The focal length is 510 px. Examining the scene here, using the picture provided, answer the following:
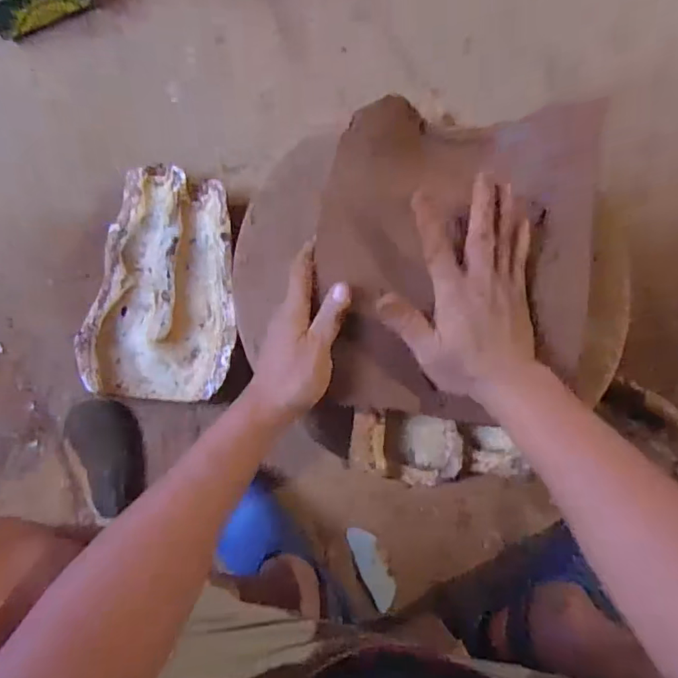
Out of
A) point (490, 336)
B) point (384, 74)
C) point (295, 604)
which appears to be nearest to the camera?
point (490, 336)

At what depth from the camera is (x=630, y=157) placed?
0.95m

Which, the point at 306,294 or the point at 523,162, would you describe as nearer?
the point at 306,294

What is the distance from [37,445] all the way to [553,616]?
0.75 metres

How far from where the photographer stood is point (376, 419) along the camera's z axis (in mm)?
465

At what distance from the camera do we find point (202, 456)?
1.230 feet

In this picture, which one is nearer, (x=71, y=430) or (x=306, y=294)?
(x=306, y=294)

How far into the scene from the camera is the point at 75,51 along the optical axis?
883mm

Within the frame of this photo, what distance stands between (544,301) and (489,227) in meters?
0.09

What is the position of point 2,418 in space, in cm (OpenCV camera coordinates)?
(-52.7, 12.5, 76.7)

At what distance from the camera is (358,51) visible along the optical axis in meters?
0.91

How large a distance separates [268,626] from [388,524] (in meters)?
0.36

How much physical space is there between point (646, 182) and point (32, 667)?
1083mm

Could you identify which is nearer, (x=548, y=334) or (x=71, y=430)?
(x=548, y=334)

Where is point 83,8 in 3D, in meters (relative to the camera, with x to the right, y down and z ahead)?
(-0.447, -0.575, 0.870)

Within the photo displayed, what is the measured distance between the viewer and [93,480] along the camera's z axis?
74.1cm

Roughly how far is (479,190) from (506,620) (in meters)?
0.54

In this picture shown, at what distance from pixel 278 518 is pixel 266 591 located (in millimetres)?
151

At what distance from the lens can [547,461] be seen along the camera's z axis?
39.5cm

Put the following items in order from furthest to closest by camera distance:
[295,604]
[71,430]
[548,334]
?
[71,430] → [295,604] → [548,334]

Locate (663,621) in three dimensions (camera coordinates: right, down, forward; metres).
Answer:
(0.203, 0.177, 0.331)

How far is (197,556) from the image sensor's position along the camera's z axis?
35.8 centimetres

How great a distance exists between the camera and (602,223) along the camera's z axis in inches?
21.21
